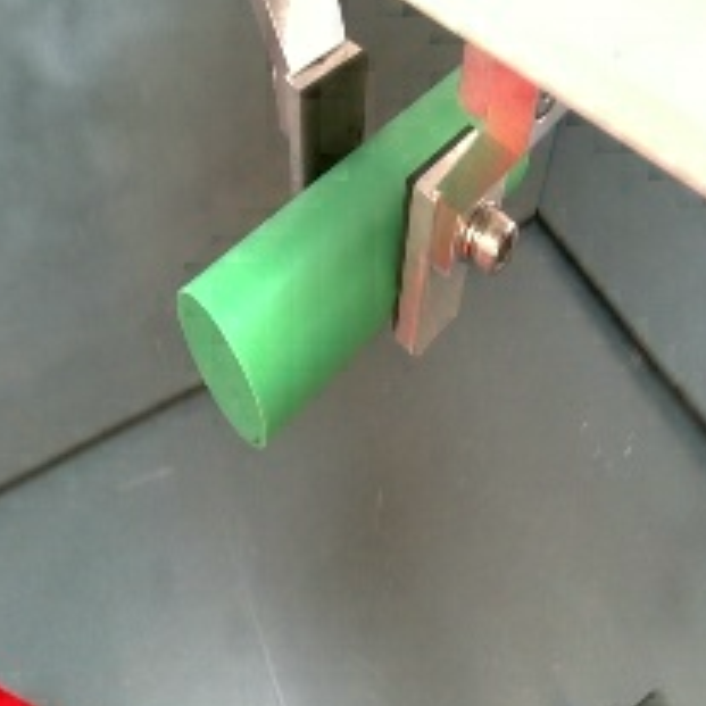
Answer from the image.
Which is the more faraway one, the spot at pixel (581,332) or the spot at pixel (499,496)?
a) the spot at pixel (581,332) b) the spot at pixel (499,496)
a
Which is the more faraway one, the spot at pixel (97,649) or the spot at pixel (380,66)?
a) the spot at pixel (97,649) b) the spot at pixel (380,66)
b
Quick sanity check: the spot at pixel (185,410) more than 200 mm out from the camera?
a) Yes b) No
a
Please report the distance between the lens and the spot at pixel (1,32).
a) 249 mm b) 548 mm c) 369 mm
a
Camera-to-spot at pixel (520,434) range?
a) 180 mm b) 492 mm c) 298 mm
c
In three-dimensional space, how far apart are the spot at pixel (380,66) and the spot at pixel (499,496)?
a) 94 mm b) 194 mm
b
